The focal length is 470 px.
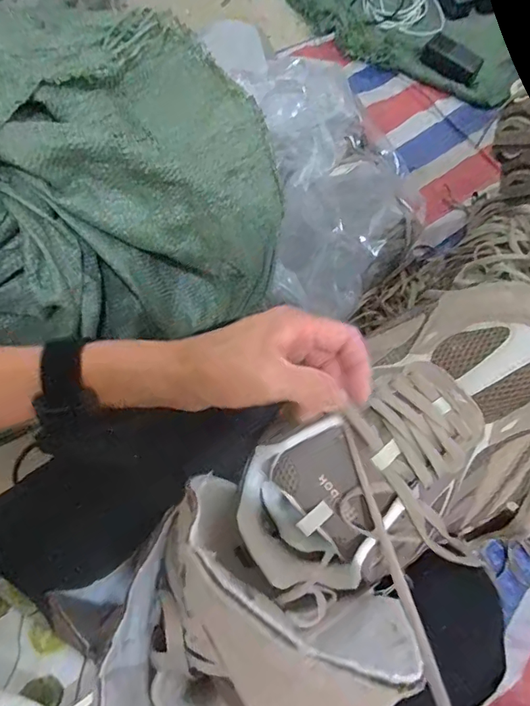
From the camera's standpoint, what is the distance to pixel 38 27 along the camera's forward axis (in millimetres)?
448

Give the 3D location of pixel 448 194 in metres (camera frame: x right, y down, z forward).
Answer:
(0.369, -0.320, 0.945)

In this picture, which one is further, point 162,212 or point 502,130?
point 502,130

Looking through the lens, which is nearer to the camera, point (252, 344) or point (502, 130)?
point (252, 344)

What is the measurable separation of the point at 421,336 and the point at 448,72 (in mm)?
959

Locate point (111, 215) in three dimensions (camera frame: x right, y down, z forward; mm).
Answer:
(-149, -133, 454)

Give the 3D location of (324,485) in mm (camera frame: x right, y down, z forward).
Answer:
(38, 85, 300)

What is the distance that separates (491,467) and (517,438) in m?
0.03

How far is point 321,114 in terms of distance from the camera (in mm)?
526

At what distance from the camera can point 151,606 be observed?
9.90 inches

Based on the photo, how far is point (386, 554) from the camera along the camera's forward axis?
11.16 inches

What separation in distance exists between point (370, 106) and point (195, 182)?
76.5 centimetres

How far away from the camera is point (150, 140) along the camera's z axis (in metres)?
0.43

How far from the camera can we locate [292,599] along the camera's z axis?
31.9 cm

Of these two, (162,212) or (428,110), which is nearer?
(162,212)

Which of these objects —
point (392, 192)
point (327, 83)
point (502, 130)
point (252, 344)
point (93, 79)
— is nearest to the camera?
point (252, 344)

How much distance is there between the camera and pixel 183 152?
0.44 m

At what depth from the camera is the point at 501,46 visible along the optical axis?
1.14 meters

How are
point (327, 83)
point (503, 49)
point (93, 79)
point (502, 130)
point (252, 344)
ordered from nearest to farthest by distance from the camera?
point (252, 344) → point (93, 79) → point (327, 83) → point (502, 130) → point (503, 49)

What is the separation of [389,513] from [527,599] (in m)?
0.56

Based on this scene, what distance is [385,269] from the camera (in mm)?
801

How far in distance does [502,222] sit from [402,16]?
2.786 ft

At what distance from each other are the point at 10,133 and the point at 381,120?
849mm
